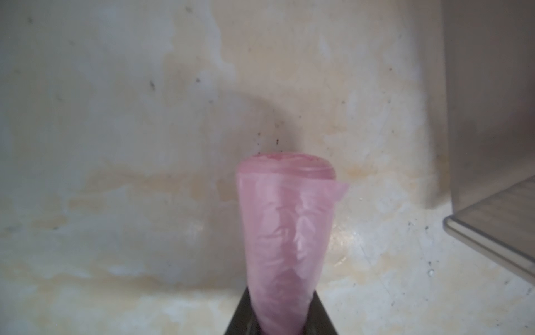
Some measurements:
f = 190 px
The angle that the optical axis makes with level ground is 77 deg.
